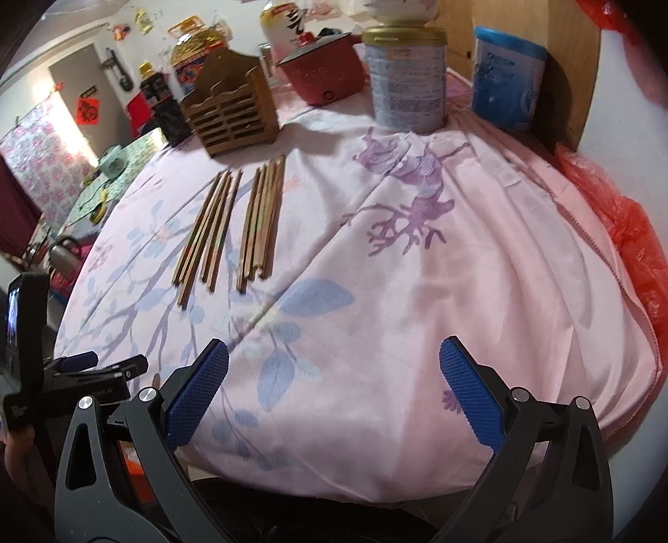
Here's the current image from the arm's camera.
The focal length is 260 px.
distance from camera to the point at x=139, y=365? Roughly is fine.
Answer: 17 cm
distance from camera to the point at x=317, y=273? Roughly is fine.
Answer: 23 cm
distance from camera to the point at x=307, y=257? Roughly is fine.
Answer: 25 cm
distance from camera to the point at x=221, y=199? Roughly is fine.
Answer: 33 cm
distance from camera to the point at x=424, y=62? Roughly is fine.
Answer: 25 cm
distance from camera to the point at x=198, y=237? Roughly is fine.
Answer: 29 cm
